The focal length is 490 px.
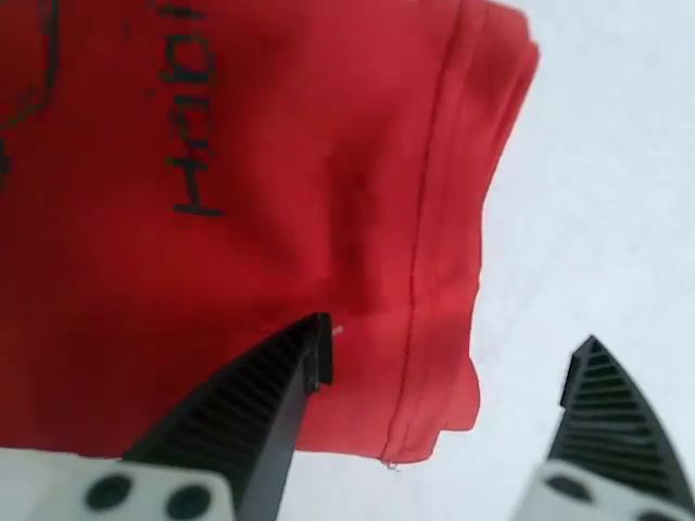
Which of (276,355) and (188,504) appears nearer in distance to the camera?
(188,504)

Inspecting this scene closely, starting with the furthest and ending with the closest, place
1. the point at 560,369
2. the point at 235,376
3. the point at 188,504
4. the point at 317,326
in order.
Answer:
1. the point at 560,369
2. the point at 317,326
3. the point at 235,376
4. the point at 188,504

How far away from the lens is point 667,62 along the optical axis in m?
0.14

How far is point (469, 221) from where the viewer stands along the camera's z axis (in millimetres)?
143

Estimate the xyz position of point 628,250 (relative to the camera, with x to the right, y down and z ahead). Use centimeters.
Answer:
(9.3, -0.1, 16.1)

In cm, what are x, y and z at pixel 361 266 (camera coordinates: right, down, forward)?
(0.6, 0.4, 13.9)

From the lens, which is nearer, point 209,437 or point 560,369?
point 209,437

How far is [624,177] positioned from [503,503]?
0.455 feet

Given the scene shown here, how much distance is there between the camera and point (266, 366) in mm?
110

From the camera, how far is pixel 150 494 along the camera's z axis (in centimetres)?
7.1

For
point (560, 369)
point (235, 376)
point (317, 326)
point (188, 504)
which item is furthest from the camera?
point (560, 369)

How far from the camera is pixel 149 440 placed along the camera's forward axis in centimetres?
8.6

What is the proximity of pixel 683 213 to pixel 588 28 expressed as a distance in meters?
0.07

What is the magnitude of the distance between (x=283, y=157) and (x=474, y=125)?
0.05 m

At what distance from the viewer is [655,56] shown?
14.0 centimetres

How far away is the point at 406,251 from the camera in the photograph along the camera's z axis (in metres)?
0.14

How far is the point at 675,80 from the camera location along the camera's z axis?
14.2 centimetres

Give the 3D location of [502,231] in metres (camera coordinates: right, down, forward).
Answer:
(0.053, -0.007, 0.162)

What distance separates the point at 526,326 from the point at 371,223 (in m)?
0.08

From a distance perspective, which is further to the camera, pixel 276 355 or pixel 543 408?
pixel 543 408

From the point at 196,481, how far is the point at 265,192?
0.251 ft

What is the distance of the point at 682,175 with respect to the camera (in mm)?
151

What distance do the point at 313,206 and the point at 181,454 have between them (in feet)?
0.24
